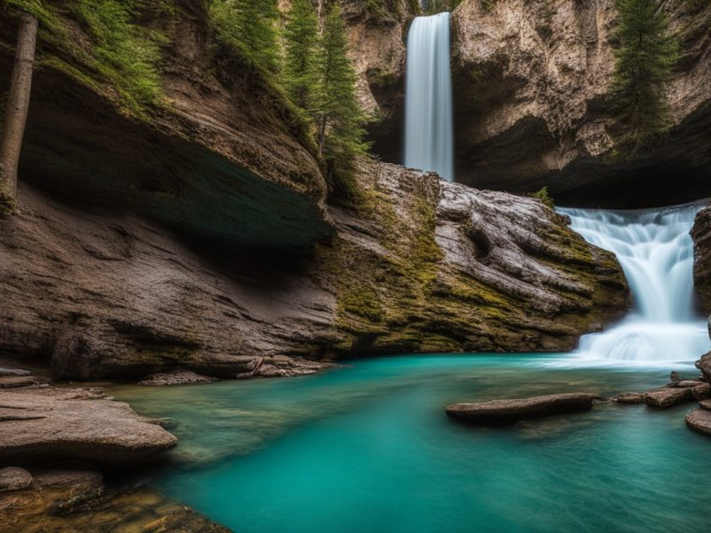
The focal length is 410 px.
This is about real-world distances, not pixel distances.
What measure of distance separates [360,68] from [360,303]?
59.0ft

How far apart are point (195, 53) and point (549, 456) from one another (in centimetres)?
1024

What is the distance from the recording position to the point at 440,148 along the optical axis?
2633 centimetres

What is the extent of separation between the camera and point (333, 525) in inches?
121

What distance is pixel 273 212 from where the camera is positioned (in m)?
11.1

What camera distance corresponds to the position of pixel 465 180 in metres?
29.0

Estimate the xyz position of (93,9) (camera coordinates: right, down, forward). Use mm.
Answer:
(-4809, -4737, 7783)

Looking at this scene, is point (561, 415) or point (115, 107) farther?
point (115, 107)

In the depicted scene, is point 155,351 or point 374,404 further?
point 155,351

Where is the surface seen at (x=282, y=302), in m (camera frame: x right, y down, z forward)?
(-2.16, 1.06, 12.33)

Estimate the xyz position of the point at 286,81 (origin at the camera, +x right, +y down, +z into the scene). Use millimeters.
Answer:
(-2150, -5861, 13091)

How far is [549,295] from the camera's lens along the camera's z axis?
50.5 feet

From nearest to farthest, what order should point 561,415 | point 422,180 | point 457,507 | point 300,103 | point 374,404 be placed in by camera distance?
1. point 457,507
2. point 561,415
3. point 374,404
4. point 300,103
5. point 422,180

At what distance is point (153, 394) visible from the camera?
703 cm

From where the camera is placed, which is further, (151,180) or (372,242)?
(372,242)

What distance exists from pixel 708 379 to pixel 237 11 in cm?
1275

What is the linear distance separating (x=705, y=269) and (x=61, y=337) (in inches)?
675

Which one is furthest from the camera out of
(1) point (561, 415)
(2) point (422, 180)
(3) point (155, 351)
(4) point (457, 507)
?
(2) point (422, 180)

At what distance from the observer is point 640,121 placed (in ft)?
60.3

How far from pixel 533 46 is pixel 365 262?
57.9 ft

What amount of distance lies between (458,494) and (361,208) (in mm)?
12794

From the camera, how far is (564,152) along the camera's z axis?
23.7m

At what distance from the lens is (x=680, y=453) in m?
4.05
